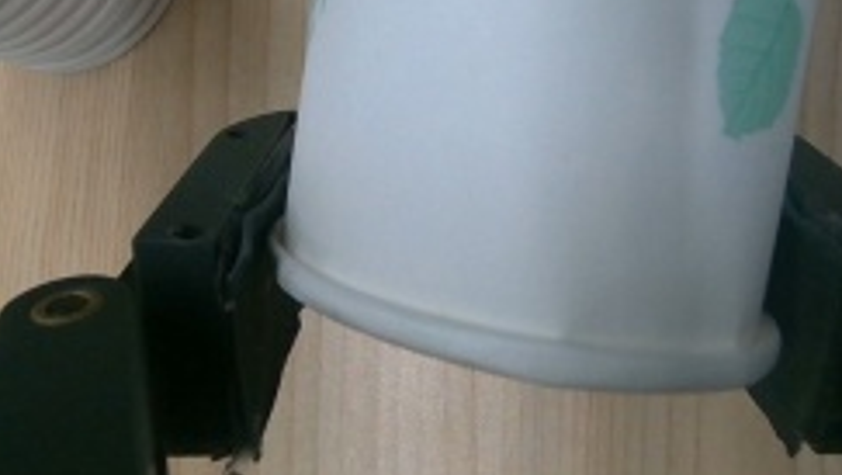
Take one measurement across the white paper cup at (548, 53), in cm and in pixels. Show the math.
Physical size ≈ 4.8 cm
Opposite edges: (314, 21), (795, 87)
Apparent size = sqrt((795 - 314)^2 + (87 - 21)^2) = 486 px
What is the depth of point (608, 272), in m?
0.068
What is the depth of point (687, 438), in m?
0.154
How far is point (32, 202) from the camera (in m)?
0.199
